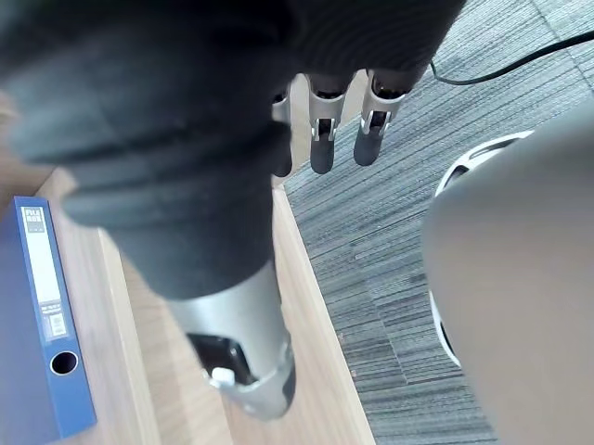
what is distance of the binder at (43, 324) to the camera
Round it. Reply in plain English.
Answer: The distance from the camera to the binder at (43, 324) comes out to 34 cm.
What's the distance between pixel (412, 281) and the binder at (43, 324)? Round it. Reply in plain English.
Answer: Going straight from pixel (412, 281) to the binder at (43, 324) covers 61 cm.
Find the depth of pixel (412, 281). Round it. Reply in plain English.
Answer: Measured from the camera, pixel (412, 281) is 59 cm away.
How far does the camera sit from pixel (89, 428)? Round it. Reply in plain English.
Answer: Relative to the camera, pixel (89, 428) sits at a depth of 34 cm.
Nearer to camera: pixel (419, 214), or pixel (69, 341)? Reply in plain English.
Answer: Out of pixel (419, 214) and pixel (69, 341), closest to the camera is pixel (69, 341).
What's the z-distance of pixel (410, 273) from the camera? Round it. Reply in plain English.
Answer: The range from the camera to pixel (410, 273) is 59 cm.
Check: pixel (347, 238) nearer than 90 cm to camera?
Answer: Yes.
